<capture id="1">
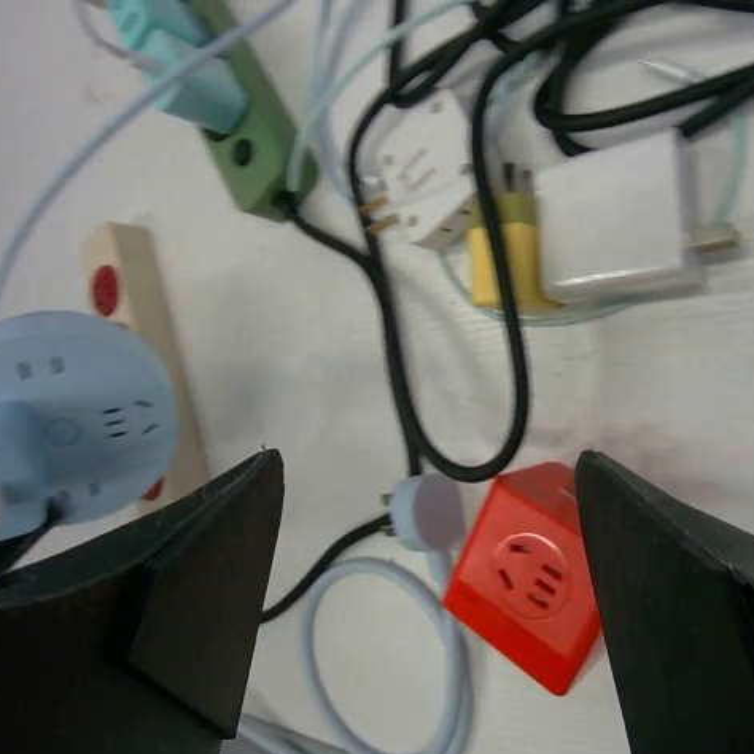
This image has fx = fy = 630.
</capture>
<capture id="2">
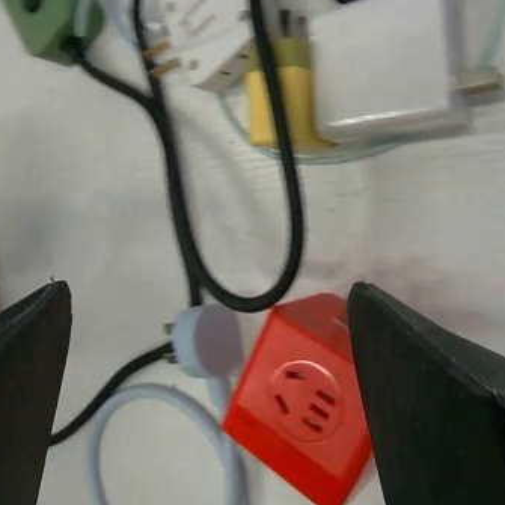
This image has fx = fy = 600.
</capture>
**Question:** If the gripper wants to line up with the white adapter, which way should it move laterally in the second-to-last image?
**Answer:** Right.

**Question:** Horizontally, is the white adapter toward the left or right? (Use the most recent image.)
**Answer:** Right.

